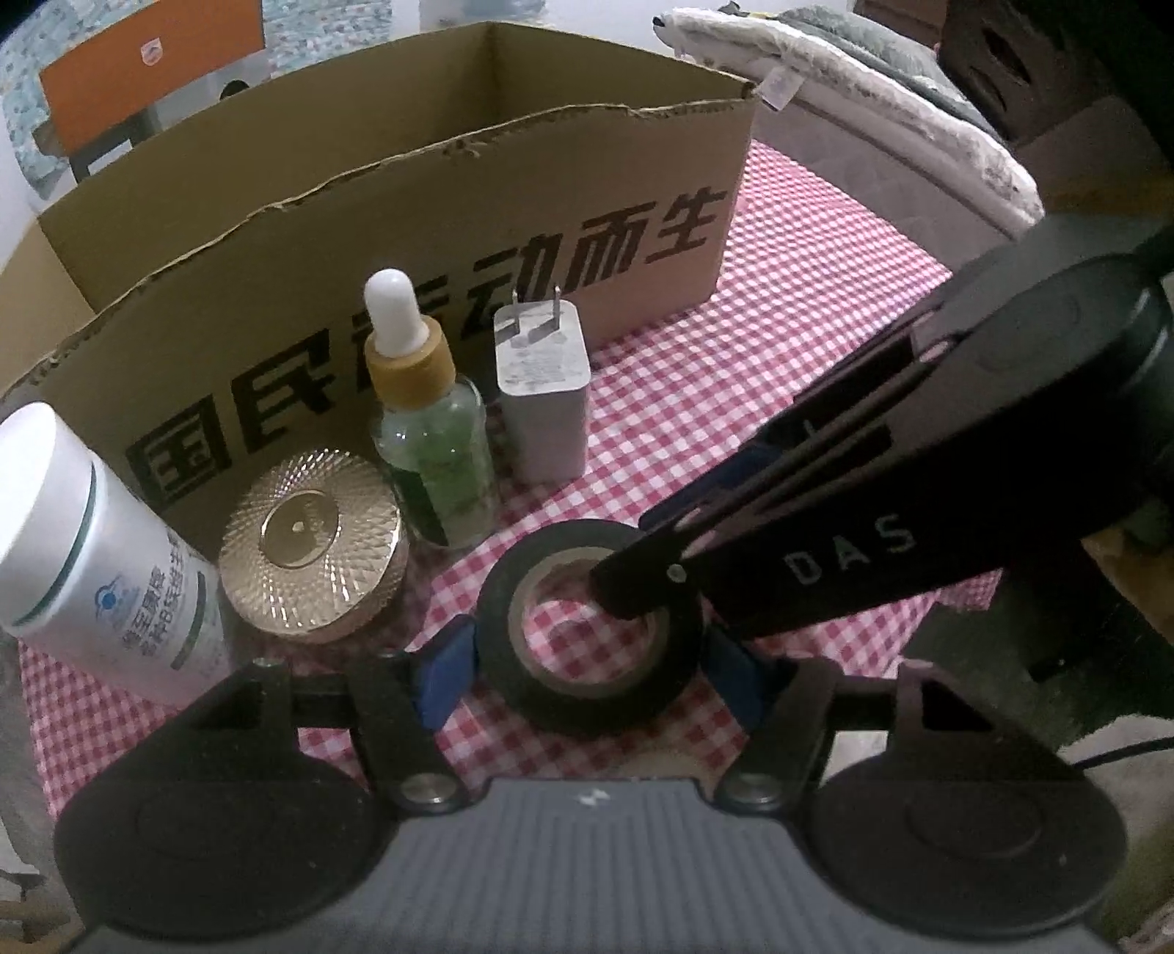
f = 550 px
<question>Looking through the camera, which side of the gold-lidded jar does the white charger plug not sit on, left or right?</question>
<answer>left</answer>
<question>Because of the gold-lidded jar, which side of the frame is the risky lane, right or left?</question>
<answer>left</answer>
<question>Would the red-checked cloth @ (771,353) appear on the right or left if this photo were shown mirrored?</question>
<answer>left</answer>
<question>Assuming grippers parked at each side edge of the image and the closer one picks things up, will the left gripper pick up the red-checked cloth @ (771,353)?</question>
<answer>no</answer>
